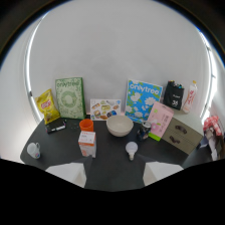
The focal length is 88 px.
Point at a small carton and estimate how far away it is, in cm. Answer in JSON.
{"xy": [86, 143], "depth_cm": 30.7}
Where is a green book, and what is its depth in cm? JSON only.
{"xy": [69, 98], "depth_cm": 53.2}
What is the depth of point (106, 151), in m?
0.41
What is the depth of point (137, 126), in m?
0.57
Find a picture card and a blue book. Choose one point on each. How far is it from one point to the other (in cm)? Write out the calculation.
Picture card: at (106, 108), depth ≈ 59.7 cm
Blue book: at (143, 100), depth ≈ 50.8 cm
Offset across the image ≈ 23.7 cm
Depth offset = 59.7 − 50.8 = 8.9 cm
Distance = √(offset across the image² + depth offset²) = √(23.7² + 8.9²) = 25.3 cm
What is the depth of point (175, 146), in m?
0.41
